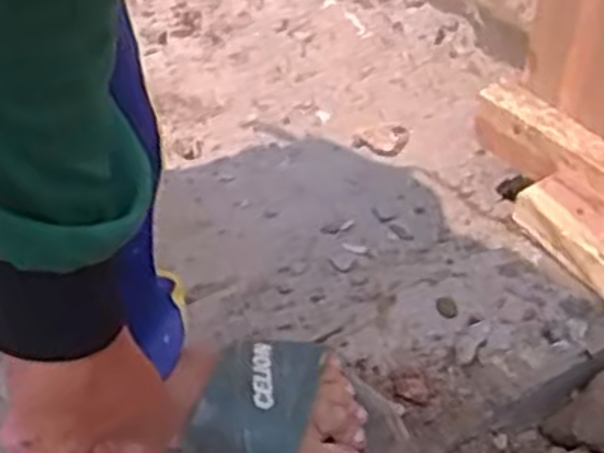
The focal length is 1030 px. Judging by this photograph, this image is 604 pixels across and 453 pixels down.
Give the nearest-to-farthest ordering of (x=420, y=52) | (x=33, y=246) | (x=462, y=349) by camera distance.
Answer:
(x=33, y=246), (x=462, y=349), (x=420, y=52)

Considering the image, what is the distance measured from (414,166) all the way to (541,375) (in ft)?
1.177

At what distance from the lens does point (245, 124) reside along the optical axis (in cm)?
118.3

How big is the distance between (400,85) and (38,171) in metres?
0.868

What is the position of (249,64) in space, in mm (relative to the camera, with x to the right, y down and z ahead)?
(-64, -199, 1269)

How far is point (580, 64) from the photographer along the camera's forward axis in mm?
880

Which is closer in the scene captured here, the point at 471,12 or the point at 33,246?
the point at 33,246

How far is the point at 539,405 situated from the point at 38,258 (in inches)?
20.47

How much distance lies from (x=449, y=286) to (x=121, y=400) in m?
0.455

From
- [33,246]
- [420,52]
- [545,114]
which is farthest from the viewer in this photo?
[420,52]

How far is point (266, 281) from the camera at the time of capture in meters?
0.970

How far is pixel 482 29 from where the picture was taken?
48.00 inches

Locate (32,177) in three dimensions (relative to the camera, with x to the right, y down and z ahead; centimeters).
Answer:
(-9.5, -1.7, 36.8)

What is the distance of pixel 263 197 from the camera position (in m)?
1.072

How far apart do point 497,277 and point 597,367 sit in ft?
0.370

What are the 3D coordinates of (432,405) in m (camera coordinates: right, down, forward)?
(0.098, 0.134, 0.768)

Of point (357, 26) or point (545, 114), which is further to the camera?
point (357, 26)

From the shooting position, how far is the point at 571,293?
84.9cm

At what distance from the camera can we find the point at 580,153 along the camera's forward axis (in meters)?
0.890

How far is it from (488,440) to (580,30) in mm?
352

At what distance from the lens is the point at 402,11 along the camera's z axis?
4.230ft

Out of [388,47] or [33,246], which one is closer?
[33,246]

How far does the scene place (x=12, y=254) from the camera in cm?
38.7
